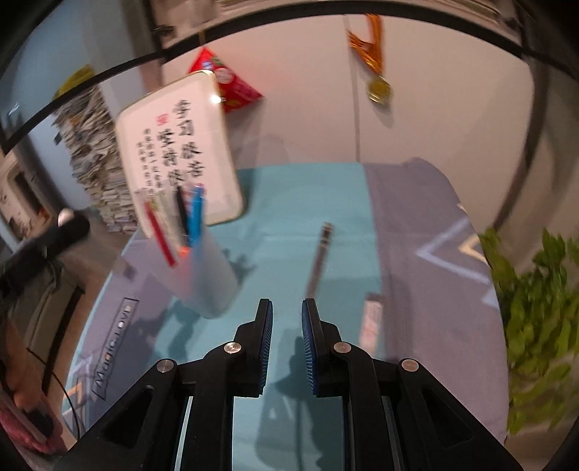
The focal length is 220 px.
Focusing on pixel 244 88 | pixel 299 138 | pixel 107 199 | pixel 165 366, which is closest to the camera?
pixel 165 366

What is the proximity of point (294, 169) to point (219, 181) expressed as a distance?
15.4cm

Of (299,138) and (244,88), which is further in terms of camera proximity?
(299,138)

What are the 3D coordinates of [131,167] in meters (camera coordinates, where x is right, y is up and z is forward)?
(-0.259, 0.132, 0.286)

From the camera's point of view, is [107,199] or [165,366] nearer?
[165,366]

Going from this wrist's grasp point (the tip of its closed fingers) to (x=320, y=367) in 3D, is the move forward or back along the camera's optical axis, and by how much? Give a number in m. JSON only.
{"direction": "back", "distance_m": 0.057}

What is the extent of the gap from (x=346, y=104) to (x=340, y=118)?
0.042 metres

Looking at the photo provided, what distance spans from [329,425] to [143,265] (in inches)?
13.33

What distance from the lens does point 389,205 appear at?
293 millimetres

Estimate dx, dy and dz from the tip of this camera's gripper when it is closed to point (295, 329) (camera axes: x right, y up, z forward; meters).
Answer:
(0.007, -0.045, 0.080)

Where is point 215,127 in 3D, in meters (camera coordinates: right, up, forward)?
(-0.102, 0.169, 0.271)

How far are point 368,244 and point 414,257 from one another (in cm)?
6.0

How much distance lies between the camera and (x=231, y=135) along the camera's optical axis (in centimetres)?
58.3

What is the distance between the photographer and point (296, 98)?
46.4cm

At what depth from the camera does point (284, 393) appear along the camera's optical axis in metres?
0.169

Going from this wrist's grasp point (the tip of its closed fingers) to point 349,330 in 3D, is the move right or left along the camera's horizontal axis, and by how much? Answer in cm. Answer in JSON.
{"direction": "right", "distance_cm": 5.8}

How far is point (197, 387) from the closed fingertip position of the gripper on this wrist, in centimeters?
7.9

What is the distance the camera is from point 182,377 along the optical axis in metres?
0.065

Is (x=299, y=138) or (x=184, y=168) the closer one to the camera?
(x=184, y=168)

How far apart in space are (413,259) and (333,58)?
0.463m

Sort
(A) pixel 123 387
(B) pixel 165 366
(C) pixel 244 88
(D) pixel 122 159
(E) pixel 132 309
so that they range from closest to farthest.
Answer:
(B) pixel 165 366
(A) pixel 123 387
(E) pixel 132 309
(D) pixel 122 159
(C) pixel 244 88

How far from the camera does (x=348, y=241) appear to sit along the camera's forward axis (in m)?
0.266

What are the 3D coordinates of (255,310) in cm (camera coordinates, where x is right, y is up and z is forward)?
(-3.5, -6.7, 23.1)

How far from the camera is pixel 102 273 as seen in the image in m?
1.112

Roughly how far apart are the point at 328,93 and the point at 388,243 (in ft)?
1.346

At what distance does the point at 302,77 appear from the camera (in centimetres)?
41.7

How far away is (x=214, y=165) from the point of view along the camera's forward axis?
294 mm
